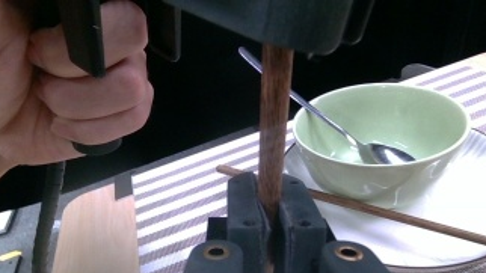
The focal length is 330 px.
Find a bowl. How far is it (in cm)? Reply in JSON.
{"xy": [402, 116], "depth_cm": 27.6}
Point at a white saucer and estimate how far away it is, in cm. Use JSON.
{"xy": [482, 199], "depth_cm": 24.3}
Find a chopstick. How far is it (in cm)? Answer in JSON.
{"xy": [341, 201], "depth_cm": 23.8}
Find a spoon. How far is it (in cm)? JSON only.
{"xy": [376, 154], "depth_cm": 26.6}
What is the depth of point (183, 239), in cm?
29.4
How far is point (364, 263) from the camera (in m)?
0.068
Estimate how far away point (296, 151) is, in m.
0.304
